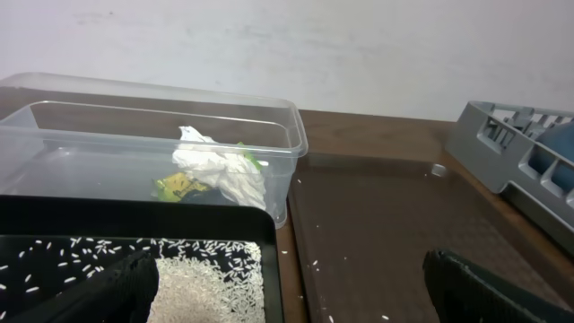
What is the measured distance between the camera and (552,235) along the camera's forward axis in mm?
389

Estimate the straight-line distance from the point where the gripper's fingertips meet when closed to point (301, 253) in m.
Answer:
0.215

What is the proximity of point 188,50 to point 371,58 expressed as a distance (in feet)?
1.185

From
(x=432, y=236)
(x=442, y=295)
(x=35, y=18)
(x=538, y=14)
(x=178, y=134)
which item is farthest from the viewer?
(x=538, y=14)

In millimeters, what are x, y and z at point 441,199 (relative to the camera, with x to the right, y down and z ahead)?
(226, 56, 430)

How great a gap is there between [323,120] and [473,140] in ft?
0.907

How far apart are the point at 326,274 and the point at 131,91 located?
317 millimetres

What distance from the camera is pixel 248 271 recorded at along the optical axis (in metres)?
0.273

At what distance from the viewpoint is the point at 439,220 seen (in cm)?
38.8

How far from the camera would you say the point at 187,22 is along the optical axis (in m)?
0.508

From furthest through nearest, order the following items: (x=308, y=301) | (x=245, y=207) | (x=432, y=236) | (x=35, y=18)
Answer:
(x=35, y=18) > (x=432, y=236) > (x=245, y=207) > (x=308, y=301)

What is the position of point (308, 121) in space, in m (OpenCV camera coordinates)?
(0.038, -0.081, 0.584)

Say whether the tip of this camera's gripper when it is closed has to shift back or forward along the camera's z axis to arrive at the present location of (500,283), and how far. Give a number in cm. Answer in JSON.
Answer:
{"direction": "back", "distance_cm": 2.5}

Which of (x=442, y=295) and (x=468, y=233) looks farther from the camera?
(x=468, y=233)

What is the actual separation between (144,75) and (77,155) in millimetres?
327

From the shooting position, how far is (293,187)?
396mm

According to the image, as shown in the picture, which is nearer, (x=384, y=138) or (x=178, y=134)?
(x=178, y=134)

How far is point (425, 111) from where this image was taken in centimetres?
69.2

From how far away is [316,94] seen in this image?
0.621 metres

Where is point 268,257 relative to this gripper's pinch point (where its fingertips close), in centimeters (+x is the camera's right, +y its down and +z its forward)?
(-1.9, 5.8, 18.5)

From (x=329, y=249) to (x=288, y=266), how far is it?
53mm

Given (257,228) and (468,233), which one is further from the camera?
(468,233)

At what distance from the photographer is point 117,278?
7.6 centimetres

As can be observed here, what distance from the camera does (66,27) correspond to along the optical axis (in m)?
0.481

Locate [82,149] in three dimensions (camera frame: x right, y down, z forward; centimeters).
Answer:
(-18.5, -1.1, 25.9)

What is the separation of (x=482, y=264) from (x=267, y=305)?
25.5 centimetres

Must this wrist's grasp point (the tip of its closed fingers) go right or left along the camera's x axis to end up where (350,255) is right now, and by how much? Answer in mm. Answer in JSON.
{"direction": "right", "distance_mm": 67}
